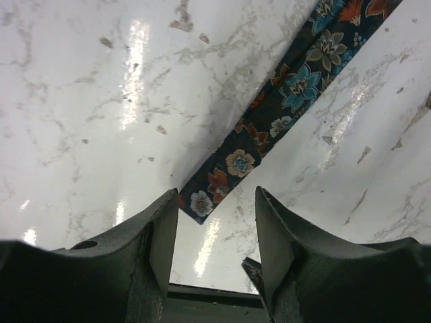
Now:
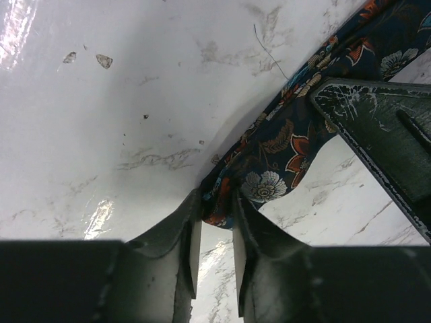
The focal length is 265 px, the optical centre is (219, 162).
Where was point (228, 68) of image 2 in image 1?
[200, 149]
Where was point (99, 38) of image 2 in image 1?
[147, 152]
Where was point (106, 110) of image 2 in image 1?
[155, 175]
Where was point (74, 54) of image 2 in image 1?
[140, 159]
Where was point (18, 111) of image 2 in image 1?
[127, 181]
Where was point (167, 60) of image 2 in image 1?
[173, 153]
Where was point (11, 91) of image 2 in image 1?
[124, 175]
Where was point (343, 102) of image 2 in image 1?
moved
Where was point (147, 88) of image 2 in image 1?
[169, 164]
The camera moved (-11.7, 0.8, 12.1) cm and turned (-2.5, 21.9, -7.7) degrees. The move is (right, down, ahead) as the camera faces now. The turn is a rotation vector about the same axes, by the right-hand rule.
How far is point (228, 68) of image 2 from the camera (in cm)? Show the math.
Same point in image 1: (200, 149)
Lens distortion: small
Corrected for the turn = (200, 149) rotated by (2.5, -21.9, 7.7) degrees = (93, 125)
Shift in x = 93 - 228 = -135 px
Pixels from centre = 93 - 219 = -126 px
Depth = (focal length * move right - pixels from centre * move ahead) / shift = (265 * (-11.7) - (-126) * 12.1) / (-135) = (-3100.5 - (-1524.6)) / (-135) = -1575.9 / (-135) = 11.7 cm
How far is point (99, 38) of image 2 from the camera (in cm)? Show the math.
Same point in image 1: (147, 152)
Lens distortion: small
Corrected for the turn = (147, 152) rotated by (2.5, -21.9, 7.7) degrees = (22, 118)
Shift in y = 118 - 38 = 80 px
Pixels from centre = 118 - 162 = -44 px
Depth = (focal length * move down - pixels from centre * move ahead) / shift = (265 * 0.8 - (-44) * 12.1) / 80 = (212 - (-532.4)) / 80 = 744.4 / 80 = 9.3 cm
